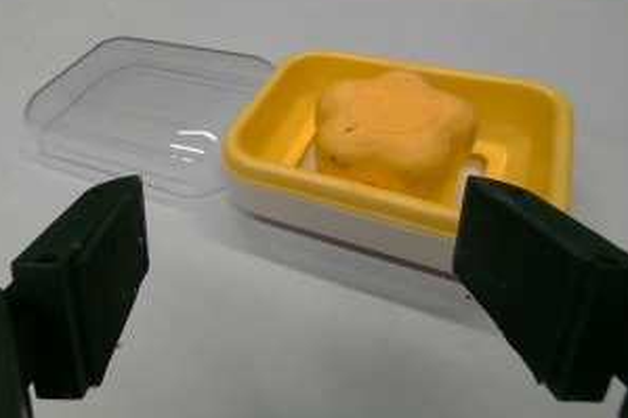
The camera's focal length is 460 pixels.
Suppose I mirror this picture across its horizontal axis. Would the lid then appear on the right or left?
left
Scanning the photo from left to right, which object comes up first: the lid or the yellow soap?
the lid
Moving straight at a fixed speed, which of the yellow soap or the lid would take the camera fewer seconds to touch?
the yellow soap
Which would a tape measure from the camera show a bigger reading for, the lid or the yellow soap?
the lid
